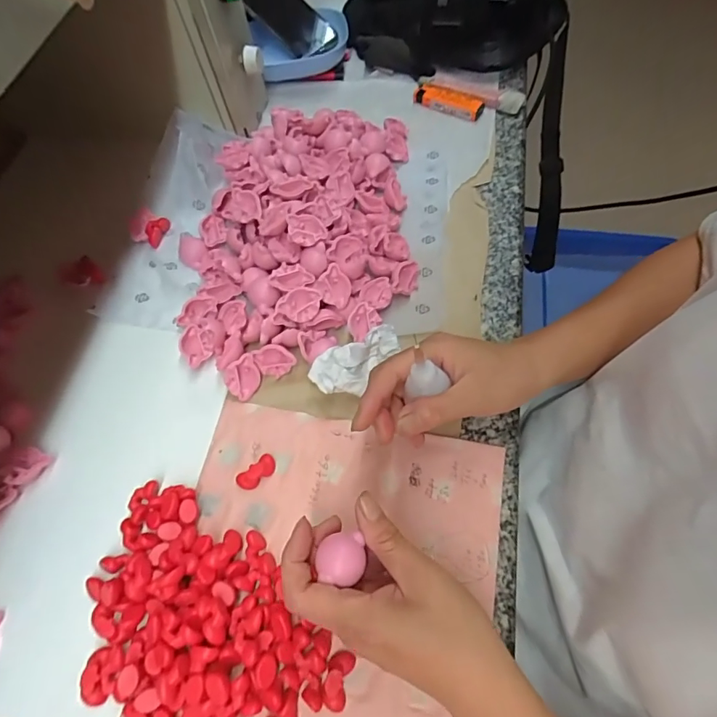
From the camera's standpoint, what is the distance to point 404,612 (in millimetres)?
242

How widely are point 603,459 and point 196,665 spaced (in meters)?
0.289

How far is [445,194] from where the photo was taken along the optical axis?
464mm

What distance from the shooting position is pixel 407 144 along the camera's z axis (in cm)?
49.4

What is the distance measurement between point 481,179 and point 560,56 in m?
0.255

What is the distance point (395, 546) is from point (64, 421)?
0.952 feet

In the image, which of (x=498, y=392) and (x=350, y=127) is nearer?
(x=498, y=392)

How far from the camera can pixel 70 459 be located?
14.54 inches

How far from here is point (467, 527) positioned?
32.5cm

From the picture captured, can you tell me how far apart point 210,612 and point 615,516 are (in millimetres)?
256

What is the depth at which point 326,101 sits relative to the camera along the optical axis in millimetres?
565

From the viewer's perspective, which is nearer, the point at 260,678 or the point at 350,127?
the point at 260,678

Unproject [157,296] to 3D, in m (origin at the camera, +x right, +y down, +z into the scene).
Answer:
(-0.184, -0.057, 0.418)

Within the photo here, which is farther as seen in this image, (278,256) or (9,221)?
(9,221)

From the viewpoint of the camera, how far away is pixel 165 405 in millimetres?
401

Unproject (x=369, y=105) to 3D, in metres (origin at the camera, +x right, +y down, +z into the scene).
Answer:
(0.013, -0.313, 0.565)

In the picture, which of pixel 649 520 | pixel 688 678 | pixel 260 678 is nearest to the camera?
pixel 688 678

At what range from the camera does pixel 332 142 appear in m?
0.466

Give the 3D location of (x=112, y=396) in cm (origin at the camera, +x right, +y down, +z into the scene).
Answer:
(-20.9, 3.2, 38.7)

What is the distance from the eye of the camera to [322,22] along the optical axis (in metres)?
0.567

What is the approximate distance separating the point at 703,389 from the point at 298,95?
53.6 centimetres

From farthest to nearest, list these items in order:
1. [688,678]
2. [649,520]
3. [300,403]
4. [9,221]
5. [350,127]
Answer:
[9,221], [350,127], [300,403], [649,520], [688,678]

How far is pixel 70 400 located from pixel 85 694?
0.689ft
